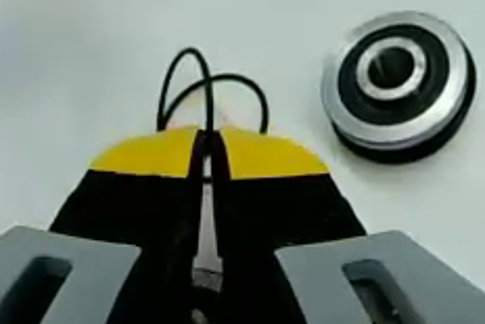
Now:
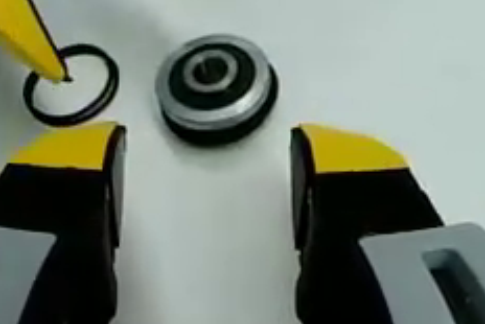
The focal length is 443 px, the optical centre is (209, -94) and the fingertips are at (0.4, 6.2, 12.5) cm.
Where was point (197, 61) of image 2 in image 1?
[370, 57]
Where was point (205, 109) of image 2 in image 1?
[398, 123]
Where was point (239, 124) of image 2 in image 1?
[438, 132]
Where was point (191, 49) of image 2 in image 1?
[357, 41]
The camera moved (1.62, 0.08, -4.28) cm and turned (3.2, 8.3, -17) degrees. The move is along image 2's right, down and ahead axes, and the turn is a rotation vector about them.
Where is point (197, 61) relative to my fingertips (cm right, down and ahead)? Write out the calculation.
Same point in image 1: (370, 57)
Lens distortion: too large to triangulate
Estimated depth ≈ 15.3 cm
Right of the camera ≈ -0.4 cm
Down from the camera ≈ 5.6 cm
Offset = (right, down, depth) - fingertips = (-0.4, 5.6, 15.3) - (0.4, 6.2, 12.5) = (-0.8, -0.6, 2.8) cm
Between the fingers? no
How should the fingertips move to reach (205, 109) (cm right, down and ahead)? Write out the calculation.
Same point in image 1: (398, 123)
Lens distortion: too large to triangulate
Estimated depth ≈ 13.8 cm
Right of the camera ≈ -0.1 cm
Down from the camera ≈ 6.8 cm
Offset = (right, down, depth) - fingertips = (-0.1, 6.8, 13.8) - (0.4, 6.2, 12.5) = (-0.5, 0.6, 1.3) cm
Between the fingers? maybe
